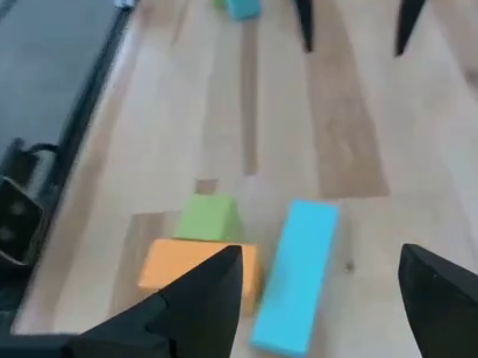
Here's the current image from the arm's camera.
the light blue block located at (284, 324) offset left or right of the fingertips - 1 centimeter to the left
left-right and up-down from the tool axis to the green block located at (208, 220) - 6 centimeters to the left, 3 centimeters down
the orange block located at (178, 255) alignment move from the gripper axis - 7 centimeters to the left, 5 centimeters down
